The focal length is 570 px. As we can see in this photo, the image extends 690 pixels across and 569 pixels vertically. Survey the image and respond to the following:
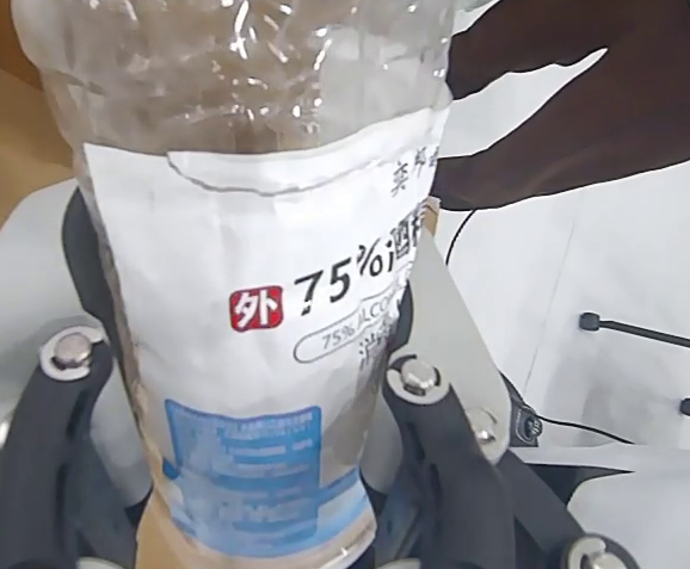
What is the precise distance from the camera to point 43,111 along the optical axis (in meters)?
0.45

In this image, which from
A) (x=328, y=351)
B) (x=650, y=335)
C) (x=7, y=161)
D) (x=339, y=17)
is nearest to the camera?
(x=339, y=17)

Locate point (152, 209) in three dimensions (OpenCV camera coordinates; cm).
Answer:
(-2.5, -1.0, 7.1)

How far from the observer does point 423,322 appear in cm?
10.8

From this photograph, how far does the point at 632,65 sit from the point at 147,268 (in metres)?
0.89

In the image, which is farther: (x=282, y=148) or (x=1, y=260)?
(x=1, y=260)

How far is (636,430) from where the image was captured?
196.7cm

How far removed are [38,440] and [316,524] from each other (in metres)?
0.07

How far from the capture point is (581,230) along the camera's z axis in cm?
193.3

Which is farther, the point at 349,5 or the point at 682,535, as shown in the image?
the point at 682,535

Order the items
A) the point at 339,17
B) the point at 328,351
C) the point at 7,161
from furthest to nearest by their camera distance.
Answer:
the point at 7,161 > the point at 328,351 > the point at 339,17

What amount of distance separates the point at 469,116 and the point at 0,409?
1.69 meters

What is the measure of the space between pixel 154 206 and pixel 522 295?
1.76m

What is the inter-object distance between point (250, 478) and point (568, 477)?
0.58 metres

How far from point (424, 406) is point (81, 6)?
0.07m

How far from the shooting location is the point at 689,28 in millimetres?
728

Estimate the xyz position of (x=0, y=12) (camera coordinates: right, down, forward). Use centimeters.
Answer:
(-22.5, -17.9, 33.0)

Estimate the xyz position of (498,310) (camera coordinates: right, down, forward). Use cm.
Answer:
(42.6, 7.1, 169.2)

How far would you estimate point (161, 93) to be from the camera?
6.3cm

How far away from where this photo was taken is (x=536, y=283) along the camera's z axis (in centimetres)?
178.9

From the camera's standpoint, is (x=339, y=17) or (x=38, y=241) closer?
(x=339, y=17)

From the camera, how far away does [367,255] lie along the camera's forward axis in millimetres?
84

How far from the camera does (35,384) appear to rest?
0.265 ft
